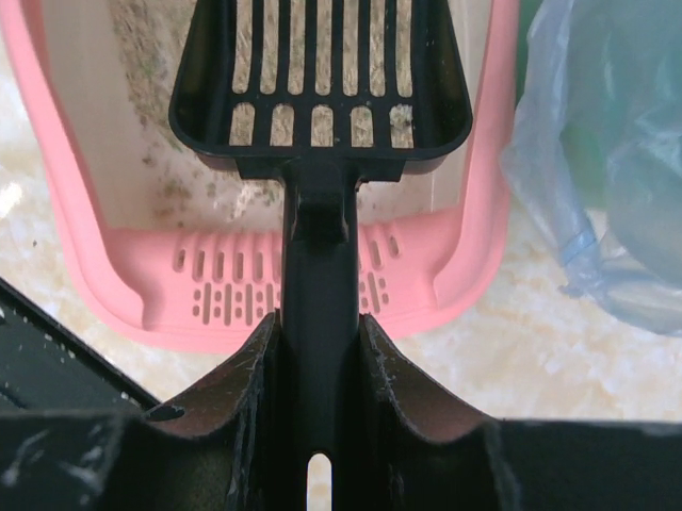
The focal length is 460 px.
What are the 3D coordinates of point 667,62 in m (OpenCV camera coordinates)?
(0.094, -0.056, 0.133)

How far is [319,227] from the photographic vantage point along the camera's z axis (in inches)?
5.17

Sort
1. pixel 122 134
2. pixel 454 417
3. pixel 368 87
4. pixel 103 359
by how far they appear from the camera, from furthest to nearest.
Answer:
1. pixel 103 359
2. pixel 122 134
3. pixel 368 87
4. pixel 454 417

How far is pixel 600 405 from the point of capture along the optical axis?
1.332ft

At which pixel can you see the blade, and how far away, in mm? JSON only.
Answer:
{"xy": [320, 73], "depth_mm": 149}

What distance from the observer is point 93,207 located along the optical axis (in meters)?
0.25

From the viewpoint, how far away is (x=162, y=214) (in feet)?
1.18

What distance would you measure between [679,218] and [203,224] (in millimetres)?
304

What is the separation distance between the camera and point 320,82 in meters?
0.15

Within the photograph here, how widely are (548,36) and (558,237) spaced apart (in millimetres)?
88

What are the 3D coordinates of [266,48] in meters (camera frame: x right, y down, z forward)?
(-0.024, -0.068, 0.152)

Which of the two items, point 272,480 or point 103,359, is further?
point 103,359

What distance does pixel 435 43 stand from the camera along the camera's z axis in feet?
0.50

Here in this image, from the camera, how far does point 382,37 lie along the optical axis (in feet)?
0.50

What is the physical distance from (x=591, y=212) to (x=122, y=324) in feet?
0.87

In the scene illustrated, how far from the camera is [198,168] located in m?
0.35

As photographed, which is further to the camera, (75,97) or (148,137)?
(148,137)

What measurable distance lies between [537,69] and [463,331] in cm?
25.1

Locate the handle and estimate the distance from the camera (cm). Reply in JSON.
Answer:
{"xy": [319, 265], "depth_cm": 13.0}

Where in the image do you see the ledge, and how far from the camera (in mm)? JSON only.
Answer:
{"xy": [236, 282], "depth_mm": 283}
